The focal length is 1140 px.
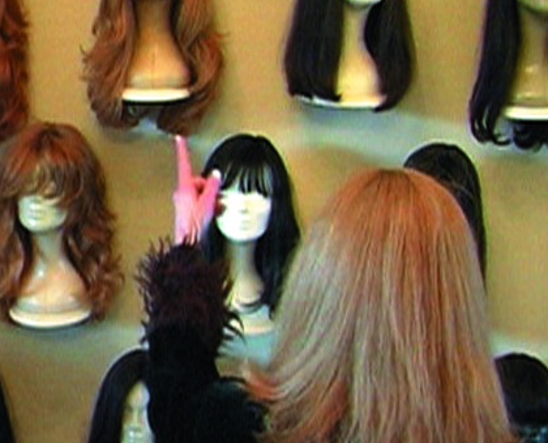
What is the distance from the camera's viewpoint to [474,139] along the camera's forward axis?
2184 millimetres

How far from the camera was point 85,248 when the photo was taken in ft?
6.84

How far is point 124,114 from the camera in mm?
2070

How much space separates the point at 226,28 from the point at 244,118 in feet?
0.56

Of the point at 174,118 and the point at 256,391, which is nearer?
the point at 256,391

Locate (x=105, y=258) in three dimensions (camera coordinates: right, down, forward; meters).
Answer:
(-0.31, 0.07, 2.11)

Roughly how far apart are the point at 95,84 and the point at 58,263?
13.2 inches

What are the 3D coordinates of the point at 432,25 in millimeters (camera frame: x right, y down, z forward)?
(298, -368, 2160)

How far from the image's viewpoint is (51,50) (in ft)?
6.89

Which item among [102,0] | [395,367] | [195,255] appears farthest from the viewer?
[102,0]

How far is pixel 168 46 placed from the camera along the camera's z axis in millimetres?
2050

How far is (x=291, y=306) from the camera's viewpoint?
4.72 ft

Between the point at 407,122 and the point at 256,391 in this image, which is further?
the point at 407,122

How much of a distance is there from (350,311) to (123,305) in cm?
92

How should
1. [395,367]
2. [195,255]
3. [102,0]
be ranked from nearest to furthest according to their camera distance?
[395,367] → [195,255] → [102,0]

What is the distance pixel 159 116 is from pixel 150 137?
2.1 inches

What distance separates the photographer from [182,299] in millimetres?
1585

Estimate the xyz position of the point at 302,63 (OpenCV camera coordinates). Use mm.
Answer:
(50, -282, 2042)

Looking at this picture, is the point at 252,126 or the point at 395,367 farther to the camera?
the point at 252,126

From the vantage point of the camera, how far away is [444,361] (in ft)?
4.52

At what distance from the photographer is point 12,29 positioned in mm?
2020

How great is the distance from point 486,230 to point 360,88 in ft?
1.28

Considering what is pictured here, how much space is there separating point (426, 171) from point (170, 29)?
0.53 m
